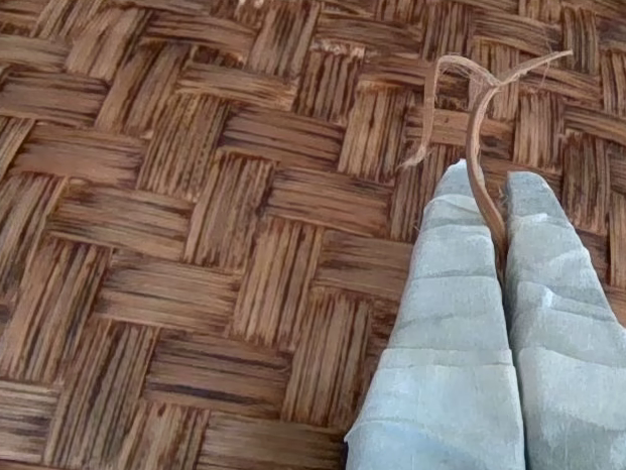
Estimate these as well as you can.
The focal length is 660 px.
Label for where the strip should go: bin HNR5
Q: Estimate the true distance between the spot @ (92,244) and the point at (311,277). Answer in a sentence.
A: I'd say 1.8 inches.
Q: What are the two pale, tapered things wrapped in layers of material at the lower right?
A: the gripper's fingers
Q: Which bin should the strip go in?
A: HNR5
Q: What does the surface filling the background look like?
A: a brown woven surface
Q: Depth reading at the point at (450,399)? Tell me briefly.
A: Estimated at 3.2 inches.
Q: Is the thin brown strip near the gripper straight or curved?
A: curved
